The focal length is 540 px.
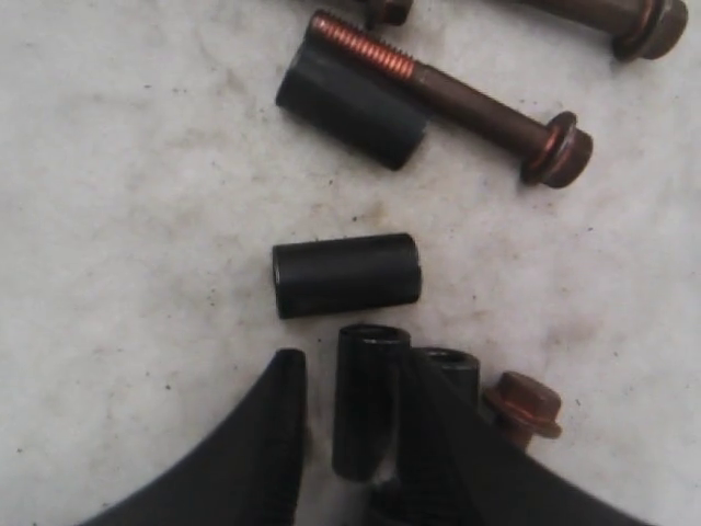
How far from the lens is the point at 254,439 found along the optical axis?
3.16 inches

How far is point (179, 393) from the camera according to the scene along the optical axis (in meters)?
0.132

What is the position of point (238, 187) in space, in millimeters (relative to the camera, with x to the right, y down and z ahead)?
(-28, -13, 132)

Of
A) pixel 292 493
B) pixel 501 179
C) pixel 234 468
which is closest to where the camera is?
pixel 234 468

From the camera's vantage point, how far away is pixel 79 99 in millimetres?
125

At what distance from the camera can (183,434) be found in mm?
133

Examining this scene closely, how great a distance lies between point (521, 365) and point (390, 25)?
9.5cm

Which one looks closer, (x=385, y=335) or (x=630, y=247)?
(x=385, y=335)

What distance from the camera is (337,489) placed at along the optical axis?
0.140 metres

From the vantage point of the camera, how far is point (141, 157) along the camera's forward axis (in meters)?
0.128

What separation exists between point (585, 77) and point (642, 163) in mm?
29

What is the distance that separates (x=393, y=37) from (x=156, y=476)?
0.123 meters

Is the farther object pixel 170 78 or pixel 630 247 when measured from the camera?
pixel 630 247

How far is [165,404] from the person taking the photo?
0.132 m

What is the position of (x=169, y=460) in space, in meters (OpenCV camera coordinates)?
(-0.045, 0.054, 0.133)

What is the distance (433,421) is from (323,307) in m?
0.044

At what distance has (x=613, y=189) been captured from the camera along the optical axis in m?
0.148

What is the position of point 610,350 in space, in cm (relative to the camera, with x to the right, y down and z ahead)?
(7.1, 3.0, 15.0)

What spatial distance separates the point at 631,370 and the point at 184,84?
0.461 feet

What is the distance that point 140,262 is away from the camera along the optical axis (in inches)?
5.09

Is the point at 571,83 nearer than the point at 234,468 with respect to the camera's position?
No

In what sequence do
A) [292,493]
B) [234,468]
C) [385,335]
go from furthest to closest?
[385,335], [292,493], [234,468]

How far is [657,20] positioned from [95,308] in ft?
0.495
